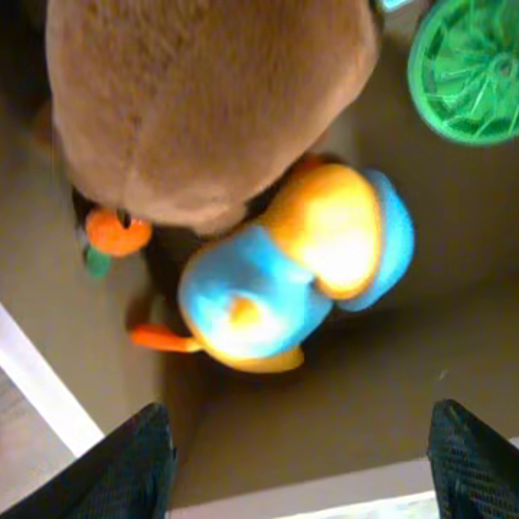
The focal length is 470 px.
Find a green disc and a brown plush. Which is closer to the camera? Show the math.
Green disc: pixel (495, 45), depth: about 14.7 cm
Brown plush: pixel (203, 85), depth: about 12.2 cm
Depths: 12.2 < 14.7
Closer: brown plush
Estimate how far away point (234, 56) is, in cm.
11.9
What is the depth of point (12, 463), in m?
0.31
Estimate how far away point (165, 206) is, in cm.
14.5
